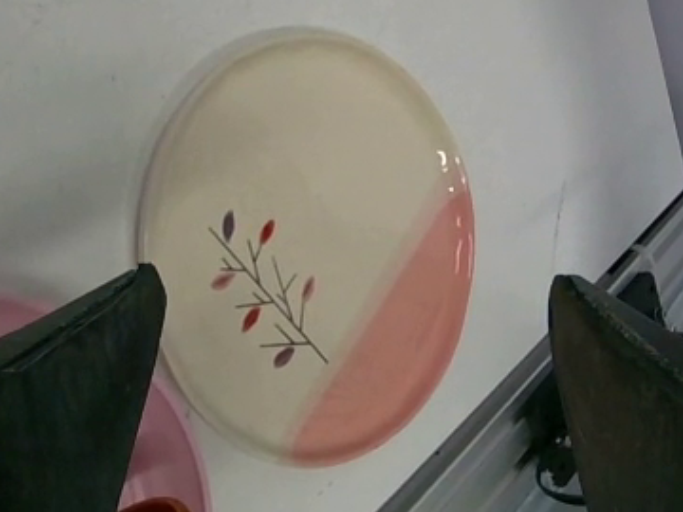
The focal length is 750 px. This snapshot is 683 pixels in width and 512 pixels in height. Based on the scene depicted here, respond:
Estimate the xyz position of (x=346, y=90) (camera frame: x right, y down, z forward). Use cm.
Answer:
(0.3, -8.5, 37.7)

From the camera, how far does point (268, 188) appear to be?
13.64 inches

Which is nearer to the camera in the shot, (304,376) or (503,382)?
(304,376)

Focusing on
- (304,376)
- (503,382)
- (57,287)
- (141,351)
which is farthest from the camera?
(503,382)

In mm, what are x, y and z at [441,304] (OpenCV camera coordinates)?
(57, 27, 427)

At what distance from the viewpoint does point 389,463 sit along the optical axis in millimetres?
410

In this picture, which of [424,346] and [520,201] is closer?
[424,346]

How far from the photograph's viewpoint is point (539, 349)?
0.512 meters

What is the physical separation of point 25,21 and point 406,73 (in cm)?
20.3

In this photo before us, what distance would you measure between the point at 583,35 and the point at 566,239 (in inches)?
6.43

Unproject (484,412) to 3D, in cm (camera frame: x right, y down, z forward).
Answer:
(9.0, 9.7, 46.8)

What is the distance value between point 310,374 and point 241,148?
0.113 metres

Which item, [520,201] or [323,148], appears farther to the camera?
[520,201]

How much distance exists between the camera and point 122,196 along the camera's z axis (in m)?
0.304

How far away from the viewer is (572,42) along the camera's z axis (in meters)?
0.546

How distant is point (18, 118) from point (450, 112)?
254mm

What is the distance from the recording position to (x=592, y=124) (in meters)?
0.565

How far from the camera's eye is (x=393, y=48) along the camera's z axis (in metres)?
0.413

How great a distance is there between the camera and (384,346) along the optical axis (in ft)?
1.299

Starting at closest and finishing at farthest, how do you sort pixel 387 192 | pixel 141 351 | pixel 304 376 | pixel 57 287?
pixel 141 351 < pixel 57 287 < pixel 304 376 < pixel 387 192

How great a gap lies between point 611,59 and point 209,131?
400mm

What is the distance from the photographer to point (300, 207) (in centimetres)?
36.0

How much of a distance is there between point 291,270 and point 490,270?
0.168 metres
